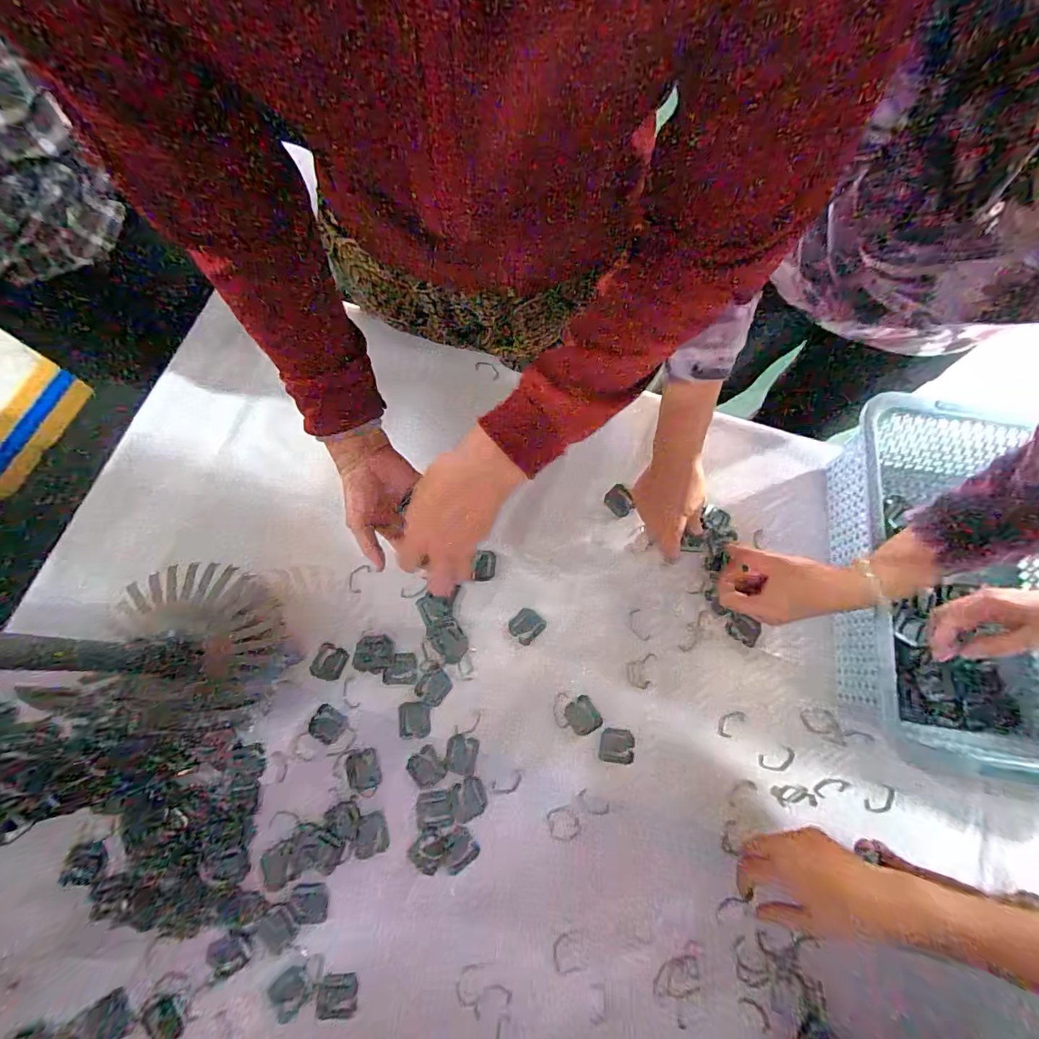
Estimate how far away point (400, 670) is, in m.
0.536
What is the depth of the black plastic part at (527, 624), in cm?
56.1
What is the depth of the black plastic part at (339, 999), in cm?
45.8
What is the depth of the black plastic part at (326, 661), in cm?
53.8
